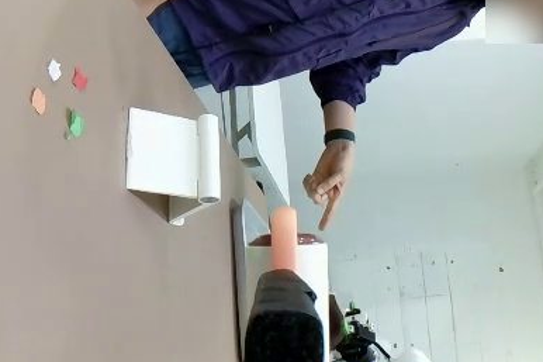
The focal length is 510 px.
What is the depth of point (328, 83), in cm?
104.8
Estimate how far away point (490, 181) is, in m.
3.956
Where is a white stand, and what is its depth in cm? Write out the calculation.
Pixel: (170, 150)
Edges: (127, 166), (218, 166)
Apparent span = 218 − 127 = 91 px
Actual span ≈ 10.7 cm
Distance from the camera = focal length × actual span ÷ apparent span = 510 × 10.7 ÷ 91 = 60.0 cm
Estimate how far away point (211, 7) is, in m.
0.827
